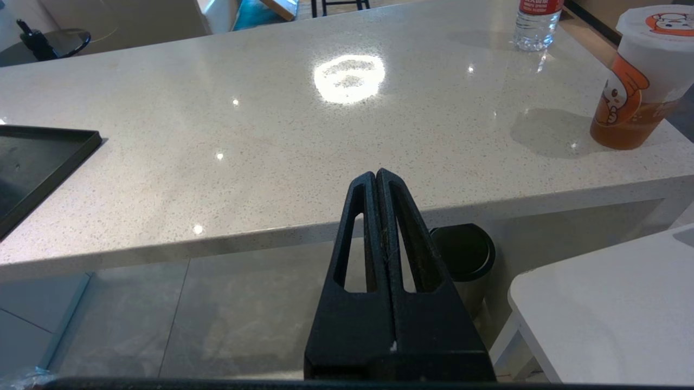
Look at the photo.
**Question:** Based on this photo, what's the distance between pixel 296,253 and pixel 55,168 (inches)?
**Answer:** around 34.5 inches

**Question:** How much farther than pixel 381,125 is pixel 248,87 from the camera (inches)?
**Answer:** around 4.2 inches

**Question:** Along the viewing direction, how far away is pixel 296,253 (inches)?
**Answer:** around 51.6 inches

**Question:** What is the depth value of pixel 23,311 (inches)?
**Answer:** around 40.4 inches

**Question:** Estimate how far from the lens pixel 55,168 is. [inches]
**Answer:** around 20.1 inches

